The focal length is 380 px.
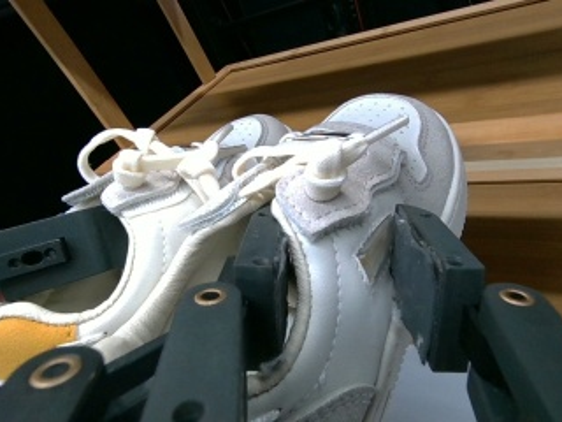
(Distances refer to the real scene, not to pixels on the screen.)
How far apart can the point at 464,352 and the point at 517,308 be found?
1.5 cm

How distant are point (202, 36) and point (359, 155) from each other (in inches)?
56.76

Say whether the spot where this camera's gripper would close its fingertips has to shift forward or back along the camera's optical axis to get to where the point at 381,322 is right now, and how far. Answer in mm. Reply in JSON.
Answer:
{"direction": "back", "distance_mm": 19}

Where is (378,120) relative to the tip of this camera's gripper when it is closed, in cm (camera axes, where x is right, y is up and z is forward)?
(2.2, 4.5, 3.8)

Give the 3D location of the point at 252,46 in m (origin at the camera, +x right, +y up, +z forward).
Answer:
(-0.108, 0.629, 1.468)

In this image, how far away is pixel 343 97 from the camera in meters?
0.278

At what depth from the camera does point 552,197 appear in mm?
354

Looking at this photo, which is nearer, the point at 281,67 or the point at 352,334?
the point at 352,334

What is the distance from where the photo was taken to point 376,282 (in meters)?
0.093

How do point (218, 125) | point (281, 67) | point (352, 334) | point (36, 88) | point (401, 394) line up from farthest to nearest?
1. point (36, 88)
2. point (281, 67)
3. point (218, 125)
4. point (401, 394)
5. point (352, 334)

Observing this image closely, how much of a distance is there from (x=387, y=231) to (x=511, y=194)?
34.9 centimetres

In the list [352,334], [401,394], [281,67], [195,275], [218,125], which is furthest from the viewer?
[281,67]

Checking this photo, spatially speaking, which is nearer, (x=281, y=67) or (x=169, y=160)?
(x=169, y=160)

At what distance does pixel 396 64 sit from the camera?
29.0 cm

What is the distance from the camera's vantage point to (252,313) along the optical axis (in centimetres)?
7.5

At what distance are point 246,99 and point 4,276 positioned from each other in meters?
0.281

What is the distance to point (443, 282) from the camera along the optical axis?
71 millimetres

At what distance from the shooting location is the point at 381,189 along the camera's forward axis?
0.355 ft

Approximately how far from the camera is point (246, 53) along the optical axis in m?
1.471

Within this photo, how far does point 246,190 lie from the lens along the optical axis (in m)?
0.110

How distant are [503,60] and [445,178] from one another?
6.07 inches

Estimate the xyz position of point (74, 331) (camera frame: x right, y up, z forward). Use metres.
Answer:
(-0.052, -0.031, 0.100)

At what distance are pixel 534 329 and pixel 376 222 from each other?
0.152 feet

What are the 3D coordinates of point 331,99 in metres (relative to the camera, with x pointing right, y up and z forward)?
(0.038, 0.084, 0.284)

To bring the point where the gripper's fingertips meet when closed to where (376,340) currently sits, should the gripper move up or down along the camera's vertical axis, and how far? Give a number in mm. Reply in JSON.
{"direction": "down", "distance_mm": 23}

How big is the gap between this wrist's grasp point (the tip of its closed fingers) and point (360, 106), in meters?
0.074

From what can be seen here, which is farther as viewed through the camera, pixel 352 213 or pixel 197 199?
pixel 197 199
